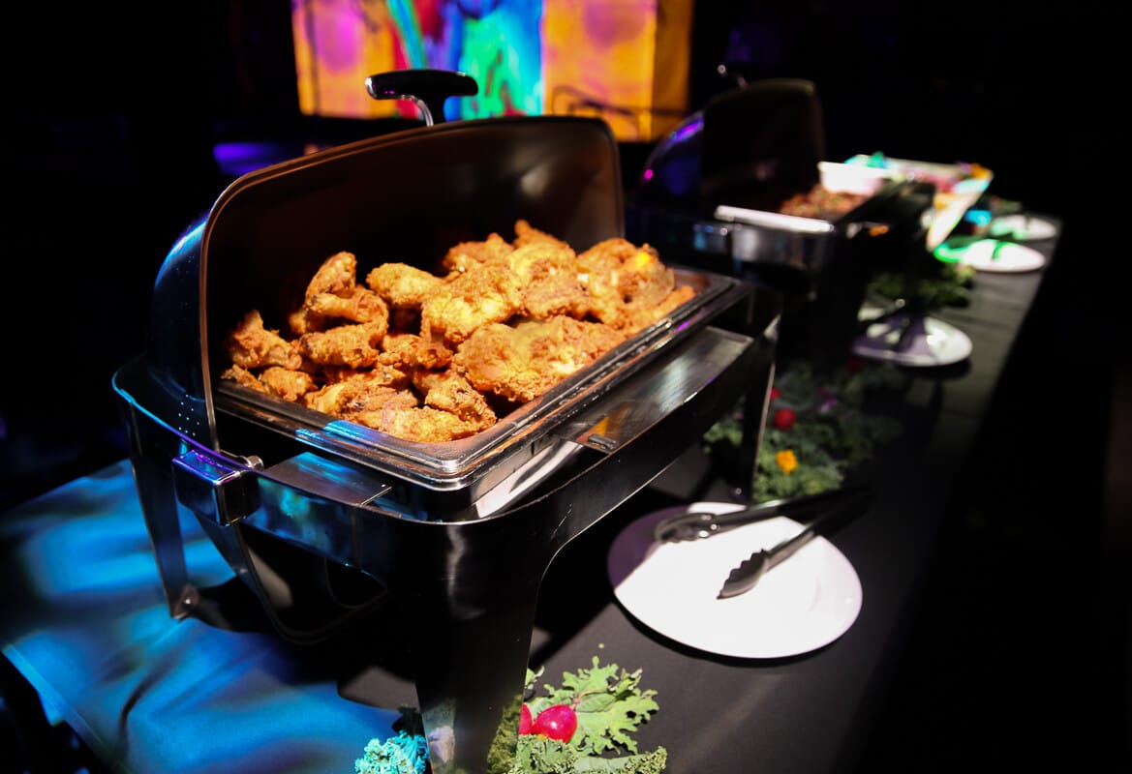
Before I go further, how long is the fried chicken piece at (531, 354)? Answer in m.
=> 0.157
How far back from the lens is the black serving tong at (754, 513)? Answer in m.
=> 1.025
How far does the black serving tong at (754, 513) extend at its longest? Answer in m.
=> 0.246
From the image, estimate how long the white dinner plate at (742, 618) really is. Answer in m.
=> 0.258
Determine whether the fried chicken piece at (531, 354) is narrower than 0.14 m. Write 1 for yes and 0 for no.
=> 1
The white dinner plate at (742, 618) is how far from the camera? Answer in m.
=> 0.903
